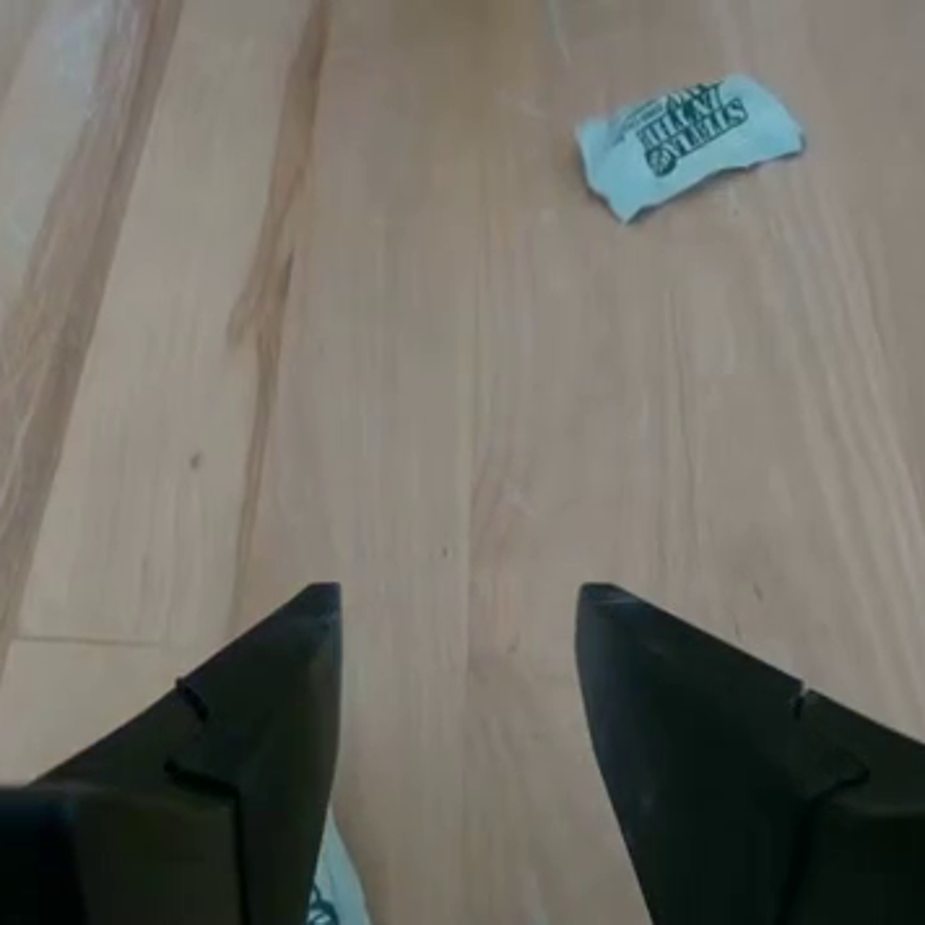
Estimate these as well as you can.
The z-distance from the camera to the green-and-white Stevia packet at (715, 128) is 21.4 cm.
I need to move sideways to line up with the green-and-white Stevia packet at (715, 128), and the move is 7.6 cm to the right.
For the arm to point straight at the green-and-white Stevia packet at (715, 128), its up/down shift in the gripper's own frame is 6.3 cm up.
